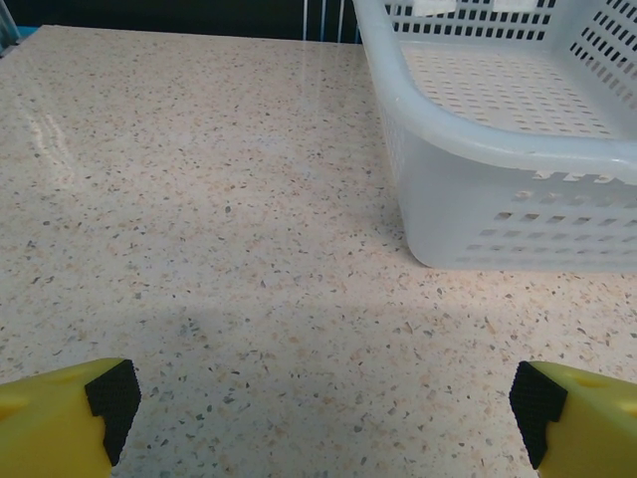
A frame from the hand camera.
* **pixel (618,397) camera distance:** 7.0 cm.
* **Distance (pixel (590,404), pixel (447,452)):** 9.7 cm.
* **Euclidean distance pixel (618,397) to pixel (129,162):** 26.4 cm.
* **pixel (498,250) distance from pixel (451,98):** 19.1 cm.
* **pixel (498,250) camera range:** 17.0 cm.
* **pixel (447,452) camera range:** 14.8 cm.
